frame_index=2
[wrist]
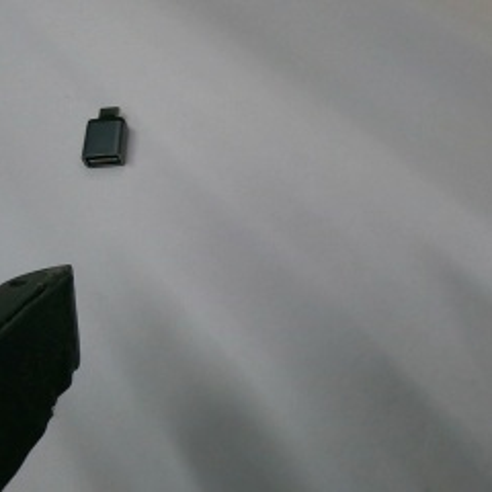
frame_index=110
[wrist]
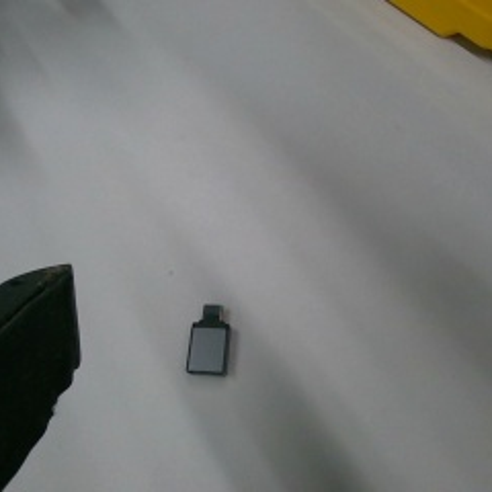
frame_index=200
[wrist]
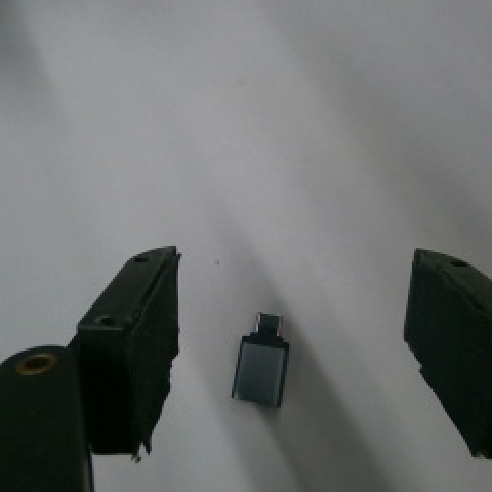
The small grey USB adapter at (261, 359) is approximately 14 mm in width.
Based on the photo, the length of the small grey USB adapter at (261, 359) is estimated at 26 mm.
